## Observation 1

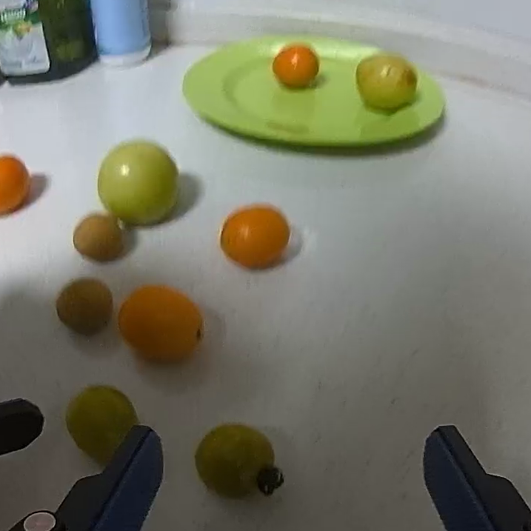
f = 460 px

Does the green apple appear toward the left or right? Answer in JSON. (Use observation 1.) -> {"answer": "left"}
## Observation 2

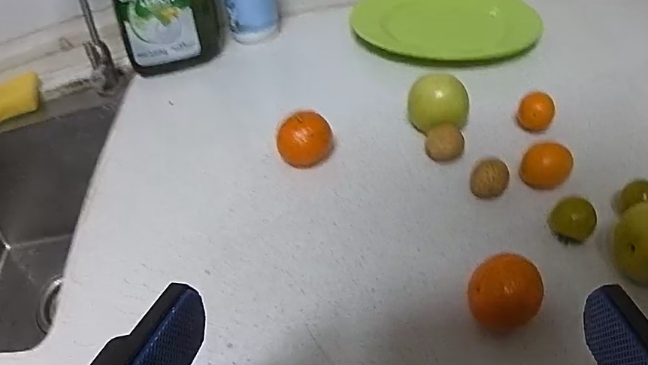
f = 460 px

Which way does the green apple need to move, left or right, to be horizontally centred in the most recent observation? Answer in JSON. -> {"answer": "left"}
